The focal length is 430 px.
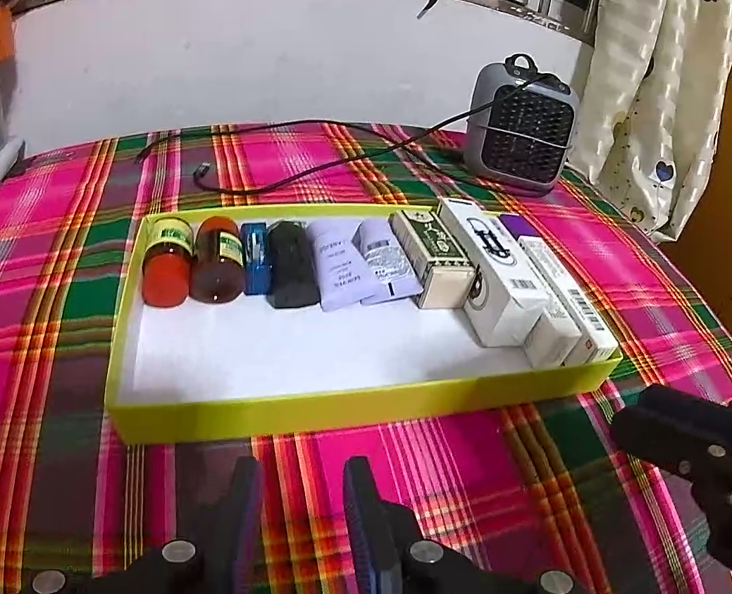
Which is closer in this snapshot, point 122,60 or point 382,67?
point 122,60

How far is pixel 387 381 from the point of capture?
0.224 m

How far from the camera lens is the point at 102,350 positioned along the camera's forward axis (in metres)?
0.210

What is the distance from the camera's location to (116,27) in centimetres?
46.3

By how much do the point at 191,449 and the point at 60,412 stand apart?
0.078m

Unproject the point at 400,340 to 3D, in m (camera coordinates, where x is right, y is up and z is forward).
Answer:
(0.020, -0.025, 0.248)

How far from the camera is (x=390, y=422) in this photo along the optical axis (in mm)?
209

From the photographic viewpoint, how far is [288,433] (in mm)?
192

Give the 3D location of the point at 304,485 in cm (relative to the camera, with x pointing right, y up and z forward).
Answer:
(-2.6, -8.3, 17.6)

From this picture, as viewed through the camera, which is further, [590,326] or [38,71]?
[38,71]

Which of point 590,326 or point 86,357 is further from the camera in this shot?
point 590,326

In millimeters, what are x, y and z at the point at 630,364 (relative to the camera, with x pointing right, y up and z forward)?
(200, -42, 278)

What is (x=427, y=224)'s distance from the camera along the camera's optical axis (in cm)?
28.8

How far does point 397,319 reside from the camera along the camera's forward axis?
10.26 inches

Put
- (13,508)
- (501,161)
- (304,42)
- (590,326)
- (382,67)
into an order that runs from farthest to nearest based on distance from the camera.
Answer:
(382,67) → (304,42) → (501,161) → (590,326) → (13,508)

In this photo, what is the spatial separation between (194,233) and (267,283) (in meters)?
0.066

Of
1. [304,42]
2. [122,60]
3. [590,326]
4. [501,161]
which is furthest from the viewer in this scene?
[304,42]

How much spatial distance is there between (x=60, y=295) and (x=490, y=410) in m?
0.279

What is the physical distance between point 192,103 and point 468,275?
0.549m

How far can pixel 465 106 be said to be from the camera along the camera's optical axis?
2.510 feet

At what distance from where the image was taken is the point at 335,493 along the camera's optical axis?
6.95 inches

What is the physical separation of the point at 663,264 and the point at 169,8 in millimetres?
723

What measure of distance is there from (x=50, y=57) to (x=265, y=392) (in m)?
0.621
